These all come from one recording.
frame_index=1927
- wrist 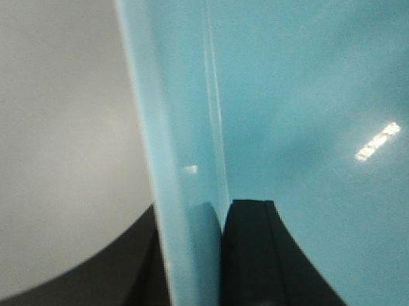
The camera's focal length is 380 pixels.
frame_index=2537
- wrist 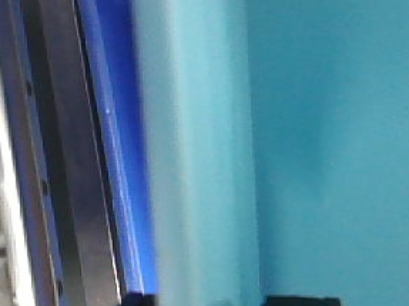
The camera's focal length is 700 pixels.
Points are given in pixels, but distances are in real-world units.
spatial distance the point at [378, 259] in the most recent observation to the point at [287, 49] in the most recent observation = 5.4cm
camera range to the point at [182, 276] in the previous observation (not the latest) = 7.6cm
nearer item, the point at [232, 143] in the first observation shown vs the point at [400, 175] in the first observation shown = The point at [400, 175] in the first observation shown
